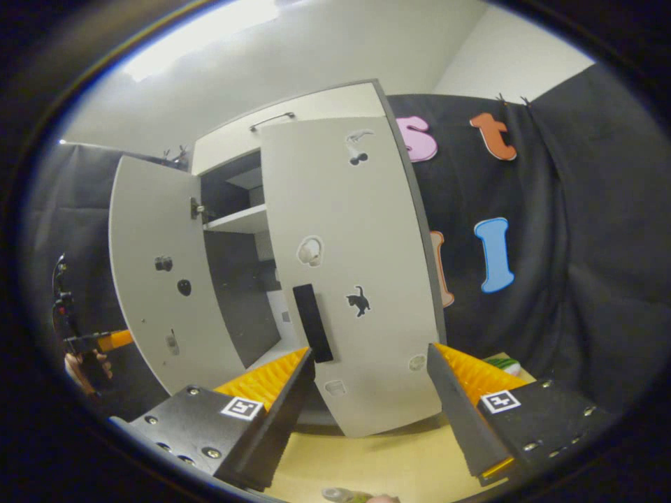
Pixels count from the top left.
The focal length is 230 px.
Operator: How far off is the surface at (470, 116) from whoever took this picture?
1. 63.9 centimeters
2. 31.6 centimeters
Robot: 1
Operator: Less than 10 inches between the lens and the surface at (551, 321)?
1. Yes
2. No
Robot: 2
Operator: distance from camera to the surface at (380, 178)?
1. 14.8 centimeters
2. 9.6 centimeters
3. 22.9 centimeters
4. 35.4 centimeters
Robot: 4
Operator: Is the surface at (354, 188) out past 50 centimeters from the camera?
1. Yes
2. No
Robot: 2
